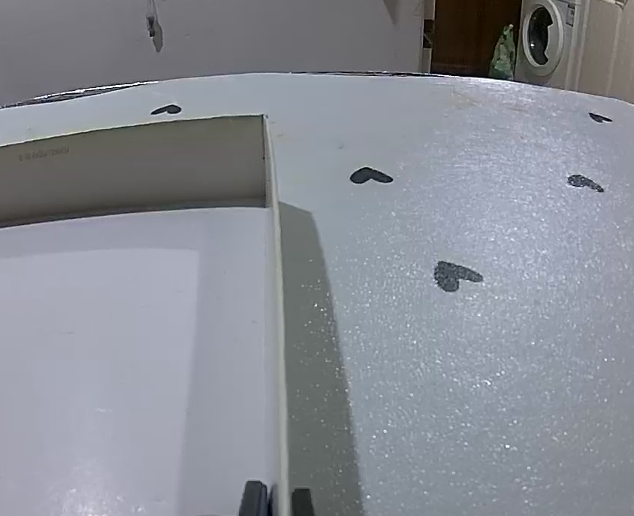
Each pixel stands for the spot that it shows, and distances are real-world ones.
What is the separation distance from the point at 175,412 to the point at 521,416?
0.131m

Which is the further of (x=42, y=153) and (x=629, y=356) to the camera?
(x=42, y=153)

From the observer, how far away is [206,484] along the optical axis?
16.8 centimetres

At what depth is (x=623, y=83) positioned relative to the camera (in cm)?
202.0

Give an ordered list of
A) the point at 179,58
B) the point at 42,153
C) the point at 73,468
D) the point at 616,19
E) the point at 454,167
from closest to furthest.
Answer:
the point at 73,468 → the point at 42,153 → the point at 454,167 → the point at 179,58 → the point at 616,19

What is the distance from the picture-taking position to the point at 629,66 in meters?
1.959

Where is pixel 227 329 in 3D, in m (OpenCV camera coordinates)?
(-0.038, 0.030, 0.233)

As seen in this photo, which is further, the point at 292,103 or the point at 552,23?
the point at 552,23

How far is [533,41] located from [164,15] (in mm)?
2308

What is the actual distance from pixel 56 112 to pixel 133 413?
1.437 ft

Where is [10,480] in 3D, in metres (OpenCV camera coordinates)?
(-0.108, 0.074, 0.163)

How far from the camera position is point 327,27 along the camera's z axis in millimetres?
1181

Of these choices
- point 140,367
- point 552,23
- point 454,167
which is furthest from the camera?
point 552,23

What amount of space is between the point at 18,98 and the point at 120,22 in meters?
0.314

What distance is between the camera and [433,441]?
0.187m

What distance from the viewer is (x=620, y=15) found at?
77.51 inches

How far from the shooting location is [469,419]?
19.5cm

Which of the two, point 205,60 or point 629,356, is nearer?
point 629,356

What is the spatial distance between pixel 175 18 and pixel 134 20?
0.308 feet

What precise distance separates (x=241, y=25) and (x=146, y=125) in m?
0.967

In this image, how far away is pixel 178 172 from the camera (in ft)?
1.051

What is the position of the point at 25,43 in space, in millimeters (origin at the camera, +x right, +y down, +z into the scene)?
(-661, -537, 1124)

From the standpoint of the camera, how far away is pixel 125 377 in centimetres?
20.8
